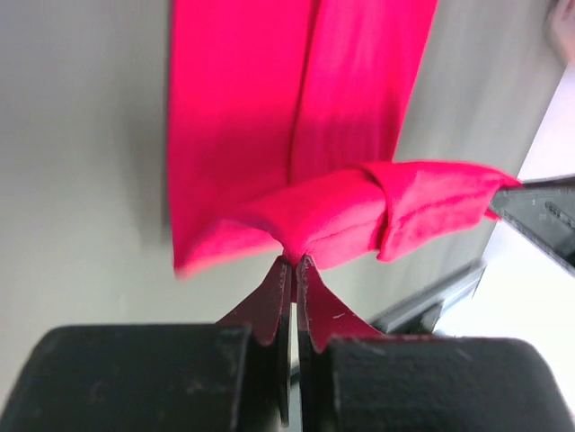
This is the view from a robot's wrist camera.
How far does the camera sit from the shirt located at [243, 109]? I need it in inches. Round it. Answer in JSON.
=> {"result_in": 8}
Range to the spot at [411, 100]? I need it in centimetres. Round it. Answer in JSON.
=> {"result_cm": 31}
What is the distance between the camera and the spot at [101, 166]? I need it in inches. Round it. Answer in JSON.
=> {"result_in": 6}
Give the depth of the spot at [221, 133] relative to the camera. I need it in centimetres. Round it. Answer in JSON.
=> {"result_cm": 19}
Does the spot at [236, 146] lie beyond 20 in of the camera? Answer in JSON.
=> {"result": false}
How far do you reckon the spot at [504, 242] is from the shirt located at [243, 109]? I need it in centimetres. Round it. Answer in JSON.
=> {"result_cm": 73}
